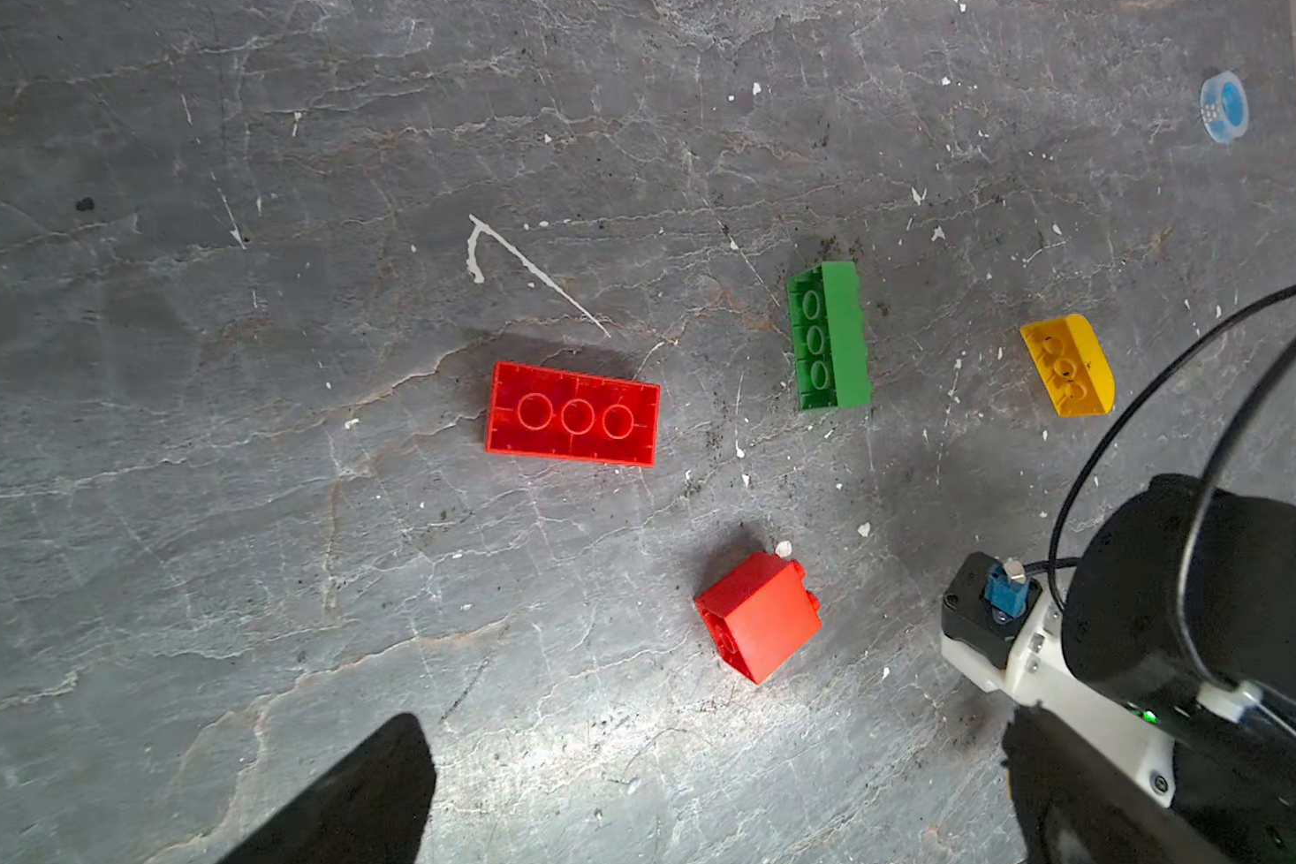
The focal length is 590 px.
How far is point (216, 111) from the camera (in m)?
0.200
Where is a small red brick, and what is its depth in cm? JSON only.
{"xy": [760, 617], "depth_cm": 24.7}
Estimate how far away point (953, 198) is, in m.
0.356
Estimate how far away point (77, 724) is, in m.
0.178
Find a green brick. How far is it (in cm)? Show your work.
Position in the image: (829, 337)
Edge pixels: (820, 264), (836, 407)
Size in pixels = √((836 - 820)² + (407 - 264)²) = 144 px
Actual size ≈ 6.3 cm
Distance from the camera = focal length × actual size / size in pixels = 590 × 6.3 / 144 = 25.8 cm
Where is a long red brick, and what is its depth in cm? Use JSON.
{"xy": [572, 413], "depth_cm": 23.1}
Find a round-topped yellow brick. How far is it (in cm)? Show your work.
Position in the image: (1067, 364)
Edge pixels: (1052, 319), (1093, 415)
Size in pixels = √((1093 - 1052)² + (415 - 319)²) = 104 px
Actual size ≈ 6.4 cm
Distance from the camera = focal length × actual size / size in pixels = 590 × 6.4 / 104 = 36.3 cm
